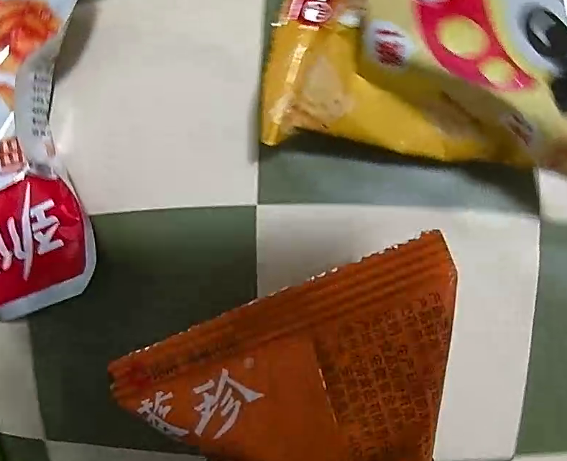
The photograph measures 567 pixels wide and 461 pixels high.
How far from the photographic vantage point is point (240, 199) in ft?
0.388

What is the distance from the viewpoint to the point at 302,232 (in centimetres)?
11.6

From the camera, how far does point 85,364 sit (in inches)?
4.84

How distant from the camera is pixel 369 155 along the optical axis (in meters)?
0.117

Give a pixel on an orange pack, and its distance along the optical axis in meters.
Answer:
(306, 410), 0.076 meters

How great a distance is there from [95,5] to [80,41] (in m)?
0.014

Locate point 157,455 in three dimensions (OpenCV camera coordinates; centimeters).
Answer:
(-4.1, 6.8, 12.0)

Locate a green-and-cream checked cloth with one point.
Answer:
(386,215)

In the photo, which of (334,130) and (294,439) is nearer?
(294,439)

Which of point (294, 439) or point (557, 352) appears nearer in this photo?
point (294, 439)

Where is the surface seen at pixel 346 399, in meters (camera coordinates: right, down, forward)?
(0.011, 0.030, 0.075)

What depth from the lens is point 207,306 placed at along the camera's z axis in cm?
11.9

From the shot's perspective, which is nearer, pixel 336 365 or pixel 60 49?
pixel 336 365

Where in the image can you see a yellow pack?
(428, 36)

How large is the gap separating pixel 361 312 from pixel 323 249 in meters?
0.042

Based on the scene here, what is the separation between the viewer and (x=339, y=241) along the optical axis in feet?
0.379

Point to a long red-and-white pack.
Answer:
[26,135]

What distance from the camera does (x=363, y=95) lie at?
0.372ft

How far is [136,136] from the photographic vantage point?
0.120 meters

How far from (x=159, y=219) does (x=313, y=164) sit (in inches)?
1.77

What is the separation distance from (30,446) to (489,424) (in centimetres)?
15.5
